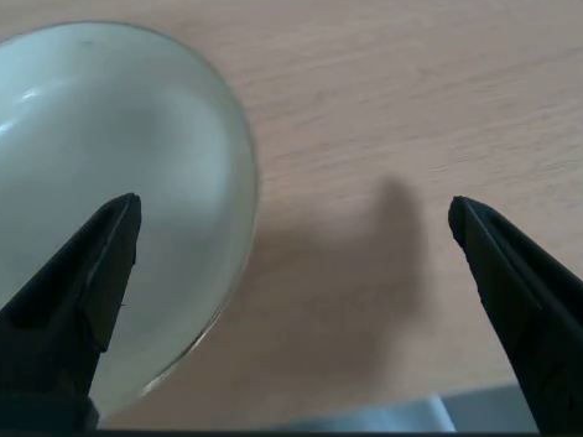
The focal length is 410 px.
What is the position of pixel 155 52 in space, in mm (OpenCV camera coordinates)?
(-56, -69, 166)

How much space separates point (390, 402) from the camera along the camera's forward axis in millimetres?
138

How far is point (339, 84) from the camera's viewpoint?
0.184 meters

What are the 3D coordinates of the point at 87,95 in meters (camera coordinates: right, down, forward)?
(-0.086, -0.052, 0.166)

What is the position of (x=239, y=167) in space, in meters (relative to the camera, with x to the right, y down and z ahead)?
(-0.021, -0.020, 0.161)

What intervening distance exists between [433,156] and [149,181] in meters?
0.117

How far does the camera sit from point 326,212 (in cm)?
16.2

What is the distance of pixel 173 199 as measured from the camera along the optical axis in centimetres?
16.4

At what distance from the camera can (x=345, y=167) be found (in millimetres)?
169

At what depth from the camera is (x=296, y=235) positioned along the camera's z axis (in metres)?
0.159

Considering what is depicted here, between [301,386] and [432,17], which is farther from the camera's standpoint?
[432,17]

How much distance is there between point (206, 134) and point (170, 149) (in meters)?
0.017

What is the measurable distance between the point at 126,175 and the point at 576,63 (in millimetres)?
199

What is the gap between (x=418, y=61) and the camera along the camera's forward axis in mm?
186

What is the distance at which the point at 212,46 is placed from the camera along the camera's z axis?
0.195m

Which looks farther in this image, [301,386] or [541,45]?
[541,45]

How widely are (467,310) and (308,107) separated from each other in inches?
4.06

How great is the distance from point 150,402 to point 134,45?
141 mm

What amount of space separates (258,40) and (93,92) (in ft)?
0.263

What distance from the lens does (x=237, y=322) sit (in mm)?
148
